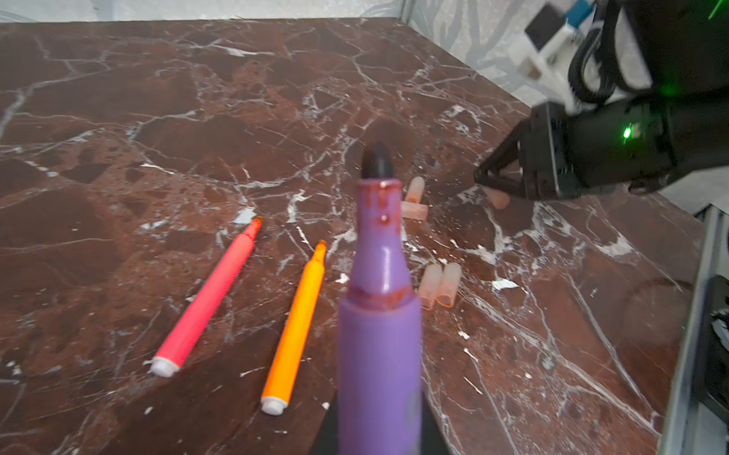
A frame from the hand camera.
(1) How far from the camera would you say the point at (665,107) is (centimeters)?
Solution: The point at (665,107) lies at roughly 18.0 centimeters from the camera.
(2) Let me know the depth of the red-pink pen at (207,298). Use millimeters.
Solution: The distance between the lens and the red-pink pen at (207,298) is 217 millimeters.
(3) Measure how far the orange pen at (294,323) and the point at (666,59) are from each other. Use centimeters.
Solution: The distance from the orange pen at (294,323) to the point at (666,59) is 25.4 centimeters.
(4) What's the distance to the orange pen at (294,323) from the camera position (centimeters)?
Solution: The z-distance from the camera to the orange pen at (294,323) is 21.8 centimeters.
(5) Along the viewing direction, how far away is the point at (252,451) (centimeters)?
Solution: From where the picture was taken, the point at (252,451) is about 18.2 centimeters away.
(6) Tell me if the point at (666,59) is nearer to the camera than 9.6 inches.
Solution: Yes
